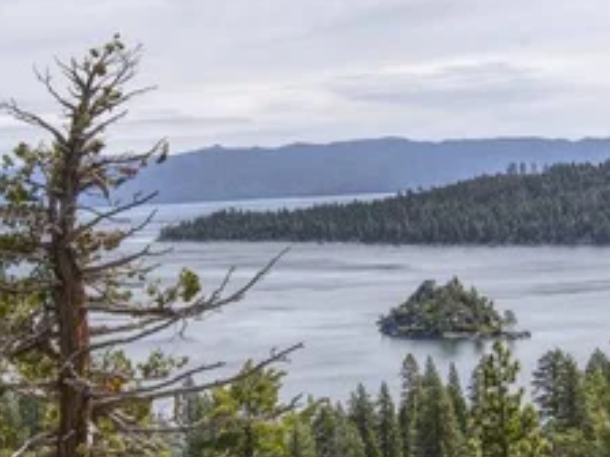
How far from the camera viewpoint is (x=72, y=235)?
10.0 m

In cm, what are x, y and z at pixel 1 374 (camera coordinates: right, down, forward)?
(-317, 152, 1059)

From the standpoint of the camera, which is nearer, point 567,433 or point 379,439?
point 567,433

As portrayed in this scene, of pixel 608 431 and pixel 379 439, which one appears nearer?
pixel 608 431

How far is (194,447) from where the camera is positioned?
74.6ft

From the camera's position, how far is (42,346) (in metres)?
10.4

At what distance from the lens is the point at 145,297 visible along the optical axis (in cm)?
1067

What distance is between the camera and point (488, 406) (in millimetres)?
20580

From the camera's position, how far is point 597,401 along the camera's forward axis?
22.3 metres

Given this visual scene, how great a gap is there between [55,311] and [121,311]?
66 centimetres

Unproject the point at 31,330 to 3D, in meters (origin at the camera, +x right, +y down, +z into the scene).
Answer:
(-2.81, 1.05, 10.43)

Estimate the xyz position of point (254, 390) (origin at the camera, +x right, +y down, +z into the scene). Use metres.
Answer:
(-0.97, 3.11, 19.47)

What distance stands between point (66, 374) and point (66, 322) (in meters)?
0.58

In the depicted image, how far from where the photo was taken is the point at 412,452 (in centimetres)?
7275

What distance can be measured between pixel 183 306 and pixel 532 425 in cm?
1240

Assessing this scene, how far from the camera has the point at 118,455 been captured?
1057 centimetres

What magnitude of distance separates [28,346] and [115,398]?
41.9 inches

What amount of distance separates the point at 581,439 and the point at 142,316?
1520cm

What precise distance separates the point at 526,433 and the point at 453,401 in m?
57.2

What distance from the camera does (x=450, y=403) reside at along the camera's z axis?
71733mm
